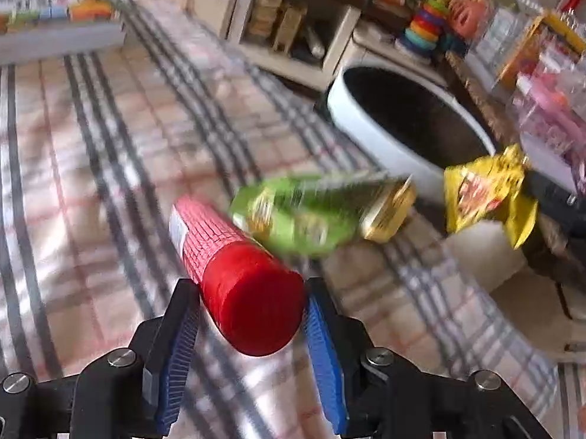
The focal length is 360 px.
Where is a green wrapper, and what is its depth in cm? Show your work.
Position in the image: (305, 215)
Endpoints: (321, 256), (323, 181)
Size in pixels = sqrt((323 - 321)^2 + (256 - 181)^2) = 75 px
Physical size: about 4.4 cm
Distance from the camera = focal length * physical size / size in pixels = 360 * 4.4 / 75 = 21.1 cm
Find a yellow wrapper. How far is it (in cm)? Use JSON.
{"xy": [488, 194], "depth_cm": 21.7}
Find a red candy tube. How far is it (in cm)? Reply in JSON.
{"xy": [240, 277], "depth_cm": 10.7}
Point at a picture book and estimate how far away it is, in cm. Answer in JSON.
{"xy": [39, 23], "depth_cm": 26.9}
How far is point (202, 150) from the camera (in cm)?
25.1
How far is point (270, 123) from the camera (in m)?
0.290
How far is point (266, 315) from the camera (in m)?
0.110
